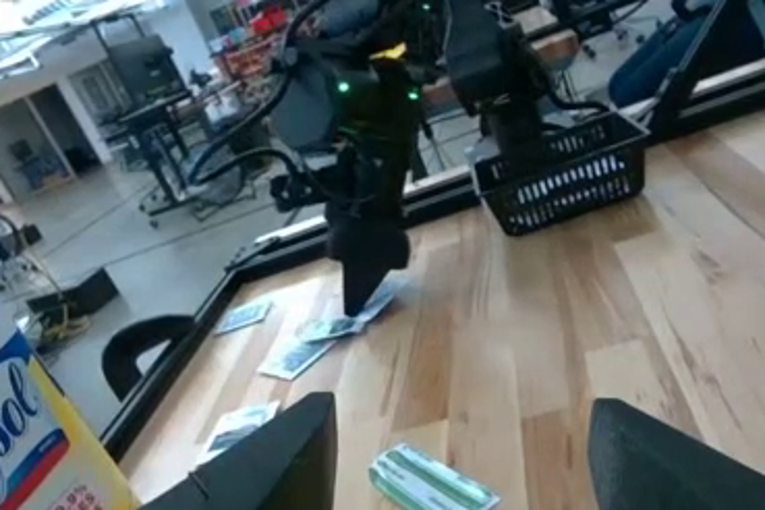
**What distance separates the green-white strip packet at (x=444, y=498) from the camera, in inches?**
14.0 in

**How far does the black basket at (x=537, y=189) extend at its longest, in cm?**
15.6 cm

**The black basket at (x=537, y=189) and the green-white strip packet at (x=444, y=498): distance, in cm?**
37.6 cm

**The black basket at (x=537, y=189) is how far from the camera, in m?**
0.646 m

